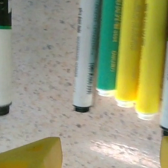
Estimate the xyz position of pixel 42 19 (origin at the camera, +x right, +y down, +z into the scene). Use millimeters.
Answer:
(-38, -59, 201)

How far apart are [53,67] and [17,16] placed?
2.59 inches

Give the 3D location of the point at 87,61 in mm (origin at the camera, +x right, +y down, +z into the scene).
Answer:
(3, -17, 165)

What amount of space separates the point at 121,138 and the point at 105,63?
0.201 ft

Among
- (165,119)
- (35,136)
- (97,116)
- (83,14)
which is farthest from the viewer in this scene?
(35,136)

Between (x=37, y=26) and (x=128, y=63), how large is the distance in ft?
0.33

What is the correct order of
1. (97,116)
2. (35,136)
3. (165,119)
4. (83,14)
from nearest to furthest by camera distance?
(165,119)
(83,14)
(97,116)
(35,136)

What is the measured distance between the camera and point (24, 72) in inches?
8.79

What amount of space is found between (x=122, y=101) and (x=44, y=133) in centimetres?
9.8

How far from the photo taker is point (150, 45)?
13.7 cm

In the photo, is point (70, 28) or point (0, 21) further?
point (70, 28)

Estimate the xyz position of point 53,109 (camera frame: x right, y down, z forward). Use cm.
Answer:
(-2.7, 2.3, 20.9)

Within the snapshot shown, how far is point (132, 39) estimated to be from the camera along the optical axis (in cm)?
14.4

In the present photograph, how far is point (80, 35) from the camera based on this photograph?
0.538ft

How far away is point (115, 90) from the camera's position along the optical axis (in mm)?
159

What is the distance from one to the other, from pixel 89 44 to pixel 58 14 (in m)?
0.05

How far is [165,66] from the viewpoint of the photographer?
13.5 centimetres

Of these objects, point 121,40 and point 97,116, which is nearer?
point 121,40

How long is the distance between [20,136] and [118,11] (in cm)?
16.5

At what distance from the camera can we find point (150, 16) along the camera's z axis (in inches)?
5.23

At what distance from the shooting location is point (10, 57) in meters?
0.16

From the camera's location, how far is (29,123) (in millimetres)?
231

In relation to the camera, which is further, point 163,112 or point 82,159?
point 82,159
